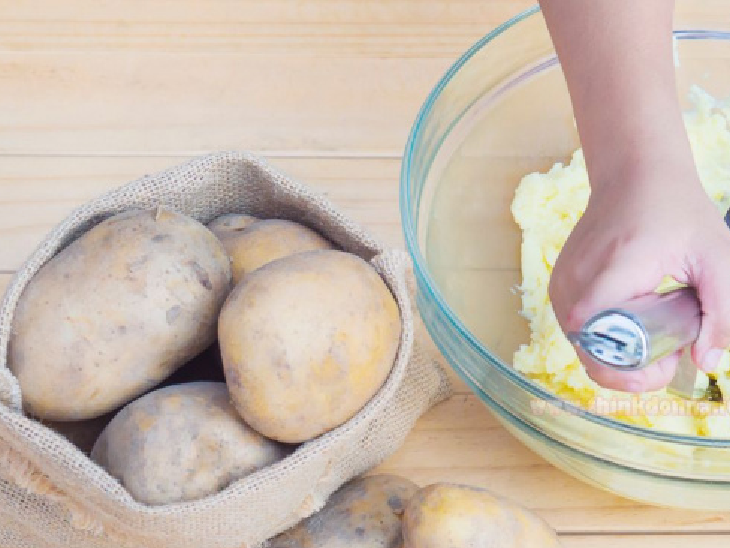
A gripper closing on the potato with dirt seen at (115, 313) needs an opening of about 65 mm.
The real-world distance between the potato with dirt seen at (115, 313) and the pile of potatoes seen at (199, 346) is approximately 41 mm.
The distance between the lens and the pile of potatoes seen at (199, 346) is 670 mm.
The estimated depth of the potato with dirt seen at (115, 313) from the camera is 642 mm.
